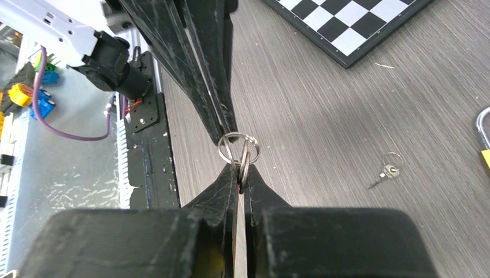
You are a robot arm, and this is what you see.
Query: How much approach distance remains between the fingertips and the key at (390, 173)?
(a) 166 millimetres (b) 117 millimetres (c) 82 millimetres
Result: c
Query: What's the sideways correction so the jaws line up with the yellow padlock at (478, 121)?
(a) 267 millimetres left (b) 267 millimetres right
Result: b
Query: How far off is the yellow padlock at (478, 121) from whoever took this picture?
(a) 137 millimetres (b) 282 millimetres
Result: b
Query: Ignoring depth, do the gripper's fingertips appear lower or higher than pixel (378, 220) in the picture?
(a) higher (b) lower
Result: a
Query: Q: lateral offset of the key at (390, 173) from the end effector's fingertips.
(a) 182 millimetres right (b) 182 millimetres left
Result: a
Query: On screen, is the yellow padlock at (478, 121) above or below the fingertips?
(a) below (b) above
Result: b
